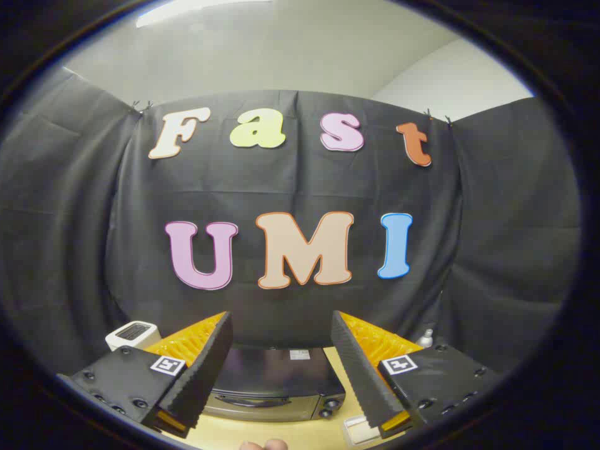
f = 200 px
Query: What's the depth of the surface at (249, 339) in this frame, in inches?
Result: 26.6 in
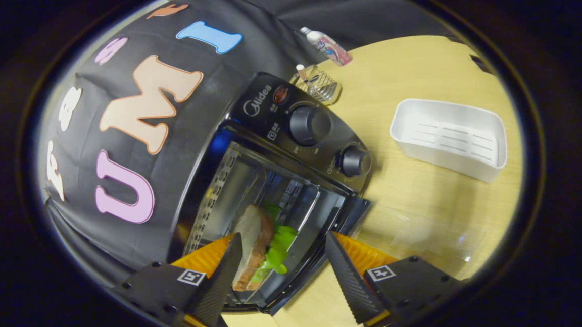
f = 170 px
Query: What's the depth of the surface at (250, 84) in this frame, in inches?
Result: 4.0 in
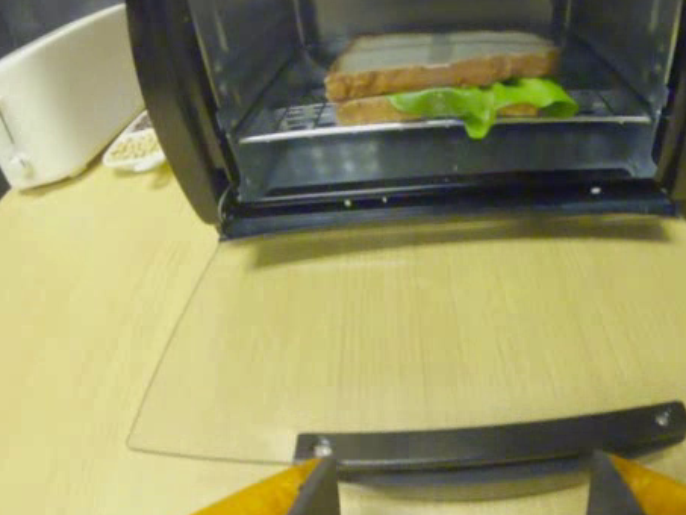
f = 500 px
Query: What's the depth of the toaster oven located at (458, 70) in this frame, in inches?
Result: 8.6 in
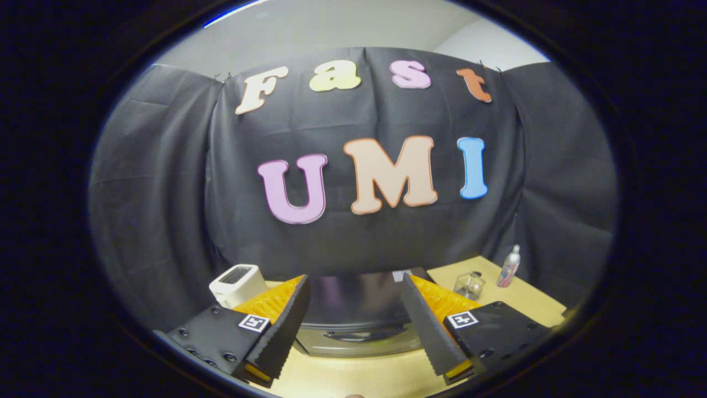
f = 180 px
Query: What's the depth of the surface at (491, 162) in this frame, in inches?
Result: 27.2 in
